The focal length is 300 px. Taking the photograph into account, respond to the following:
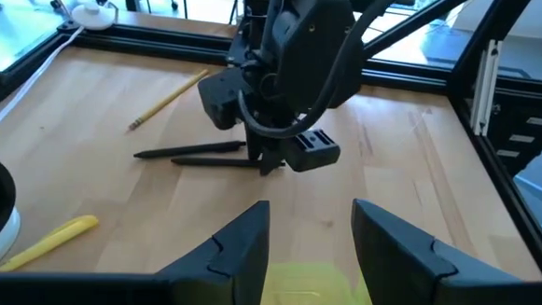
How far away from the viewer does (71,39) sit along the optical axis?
1.774ft

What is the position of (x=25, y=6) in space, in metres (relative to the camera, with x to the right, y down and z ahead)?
(-2.018, -1.204, 2.510)

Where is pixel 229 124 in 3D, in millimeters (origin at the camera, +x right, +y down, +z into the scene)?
(-41, -27, 294)

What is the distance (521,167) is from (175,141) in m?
0.721

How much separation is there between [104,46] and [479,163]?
667 mm

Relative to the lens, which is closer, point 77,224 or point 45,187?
point 77,224

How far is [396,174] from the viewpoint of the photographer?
16.28 inches

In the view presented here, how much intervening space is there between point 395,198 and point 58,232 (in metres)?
0.381

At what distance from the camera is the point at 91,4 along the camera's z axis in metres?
0.571

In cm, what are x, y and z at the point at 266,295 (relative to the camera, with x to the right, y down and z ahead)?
(-0.4, 13.6, 28.4)

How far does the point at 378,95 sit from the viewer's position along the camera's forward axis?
1.803 feet

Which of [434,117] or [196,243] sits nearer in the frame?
[196,243]

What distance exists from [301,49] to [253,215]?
0.152 metres

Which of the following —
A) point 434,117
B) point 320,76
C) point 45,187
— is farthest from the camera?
point 434,117

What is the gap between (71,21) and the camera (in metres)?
0.566

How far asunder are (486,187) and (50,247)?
53.3cm

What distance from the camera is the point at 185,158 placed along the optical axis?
39.0 centimetres

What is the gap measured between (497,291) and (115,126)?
1.520ft

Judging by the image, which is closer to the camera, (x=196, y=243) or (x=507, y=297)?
(x=507, y=297)

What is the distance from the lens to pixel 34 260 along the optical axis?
0.937 feet

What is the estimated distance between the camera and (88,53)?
55.1 cm

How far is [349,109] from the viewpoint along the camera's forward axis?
510mm

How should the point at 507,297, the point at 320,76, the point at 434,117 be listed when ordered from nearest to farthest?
1. the point at 507,297
2. the point at 320,76
3. the point at 434,117
